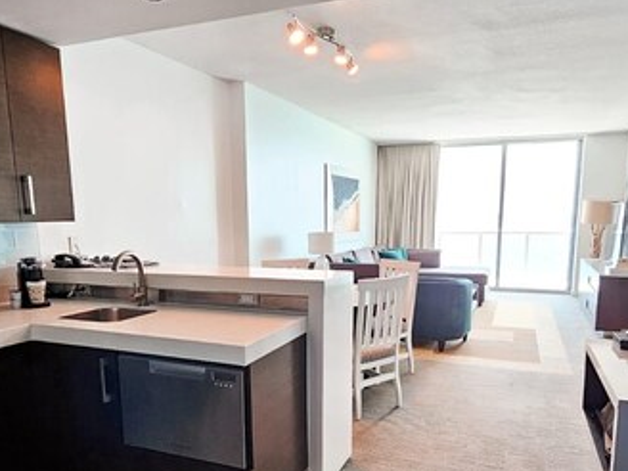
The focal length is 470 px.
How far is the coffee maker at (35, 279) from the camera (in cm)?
228.9
